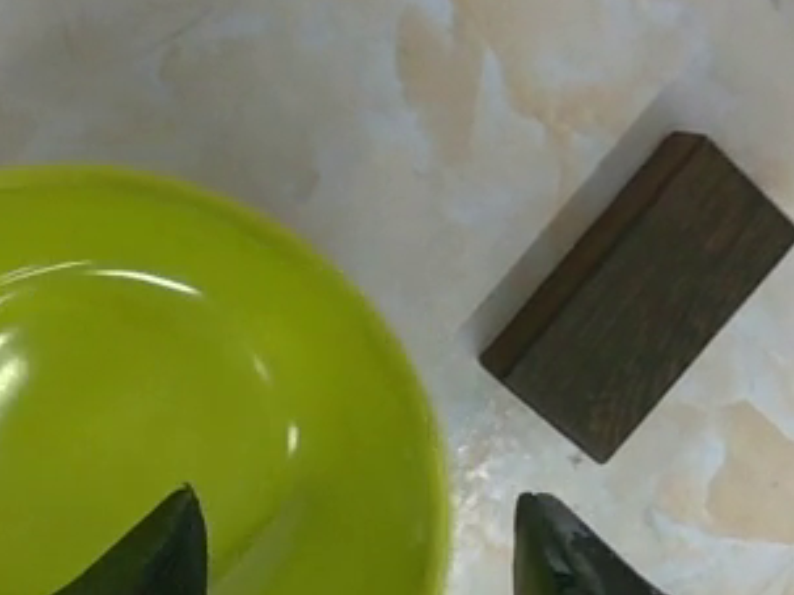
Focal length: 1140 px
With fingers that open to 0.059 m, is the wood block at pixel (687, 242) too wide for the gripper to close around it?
No.
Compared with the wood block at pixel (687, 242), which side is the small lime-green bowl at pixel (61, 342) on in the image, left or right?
left
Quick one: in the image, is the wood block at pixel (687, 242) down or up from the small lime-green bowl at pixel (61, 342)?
up
